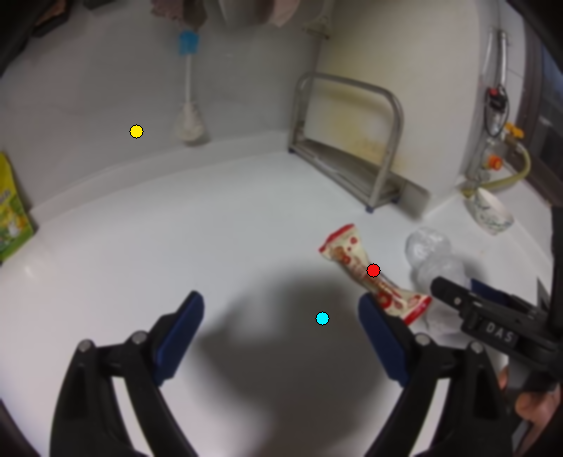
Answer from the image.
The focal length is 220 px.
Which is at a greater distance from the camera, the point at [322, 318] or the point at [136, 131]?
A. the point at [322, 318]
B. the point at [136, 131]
B.
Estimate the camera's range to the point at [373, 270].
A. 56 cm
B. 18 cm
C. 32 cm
B.
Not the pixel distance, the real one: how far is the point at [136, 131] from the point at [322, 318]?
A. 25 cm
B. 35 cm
B.
